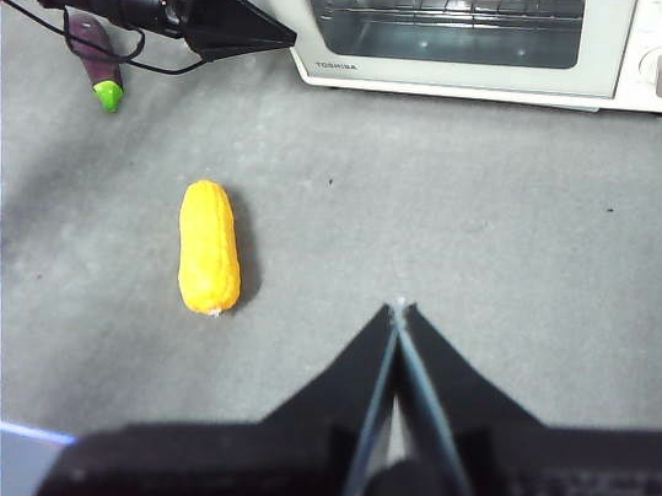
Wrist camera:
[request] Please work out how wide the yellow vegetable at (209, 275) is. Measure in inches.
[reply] 1.7 inches
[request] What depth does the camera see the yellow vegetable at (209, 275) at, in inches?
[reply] 16.9 inches
